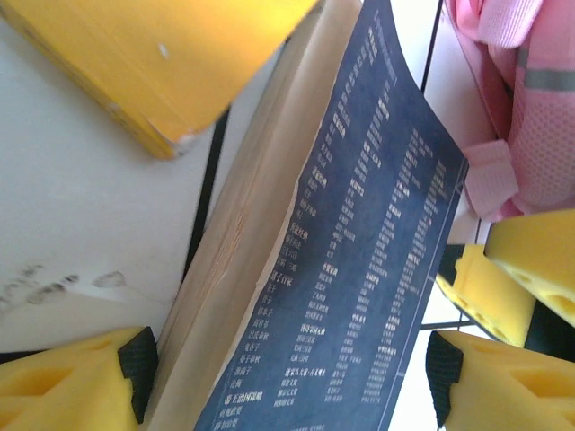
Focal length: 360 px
Prompt: If you set aside whichever of the backpack strap located at (x=492, y=175) and the yellow book located at (x=153, y=63) is farther from the camera, is the backpack strap located at (x=492, y=175) what remains?
Response: no

Prompt: If I put my fingers on the left side of the backpack strap located at (x=492, y=175), from the camera's view, are they between the backpack strap located at (x=492, y=175) and the yellow book located at (x=153, y=63)?
Response: yes

Prompt: To help someone find the backpack strap located at (x=492, y=175), should I tell them to look left of the yellow book located at (x=153, y=63) in the image?
Response: no

Prompt: For a time-of-flight sensor at the lens, would the backpack strap located at (x=492, y=175) or the yellow book located at (x=153, y=63) return its echo later? Answer the yellow book located at (x=153, y=63) or the backpack strap located at (x=492, y=175).
Response: the backpack strap

